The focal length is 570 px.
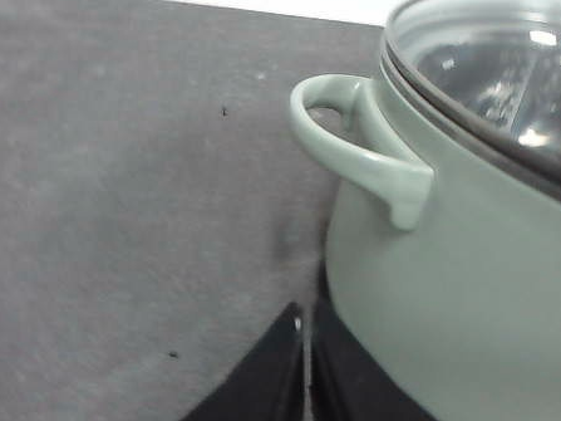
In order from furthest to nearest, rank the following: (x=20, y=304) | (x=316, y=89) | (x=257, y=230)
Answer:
(x=257, y=230) > (x=20, y=304) > (x=316, y=89)

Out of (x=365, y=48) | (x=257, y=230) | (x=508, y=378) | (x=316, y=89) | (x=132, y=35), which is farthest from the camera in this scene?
(x=365, y=48)

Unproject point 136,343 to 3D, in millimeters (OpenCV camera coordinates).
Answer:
(-67, 61, 273)

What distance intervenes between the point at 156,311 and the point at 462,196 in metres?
0.176

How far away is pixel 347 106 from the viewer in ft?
0.776

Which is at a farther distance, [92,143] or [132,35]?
[132,35]

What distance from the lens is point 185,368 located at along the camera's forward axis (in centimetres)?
26.4

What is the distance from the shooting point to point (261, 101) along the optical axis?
0.503 metres

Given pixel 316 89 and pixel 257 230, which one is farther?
pixel 257 230

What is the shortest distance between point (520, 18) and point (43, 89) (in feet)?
1.194

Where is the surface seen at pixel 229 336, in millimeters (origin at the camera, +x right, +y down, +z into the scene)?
(-25, 61, 282)

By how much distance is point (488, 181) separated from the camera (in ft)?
0.531

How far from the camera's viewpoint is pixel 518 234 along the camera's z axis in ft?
0.521

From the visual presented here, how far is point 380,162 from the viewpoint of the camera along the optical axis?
0.179m

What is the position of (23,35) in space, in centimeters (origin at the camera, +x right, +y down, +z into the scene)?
(-24.8, -16.9, 56.3)

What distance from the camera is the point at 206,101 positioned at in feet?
1.606

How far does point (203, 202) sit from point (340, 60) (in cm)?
31.2

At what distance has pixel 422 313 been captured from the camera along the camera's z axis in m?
0.200

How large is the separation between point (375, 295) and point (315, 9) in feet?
1.837

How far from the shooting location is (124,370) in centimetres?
26.1

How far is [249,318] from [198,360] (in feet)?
0.113

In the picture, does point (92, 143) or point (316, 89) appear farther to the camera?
point (92, 143)
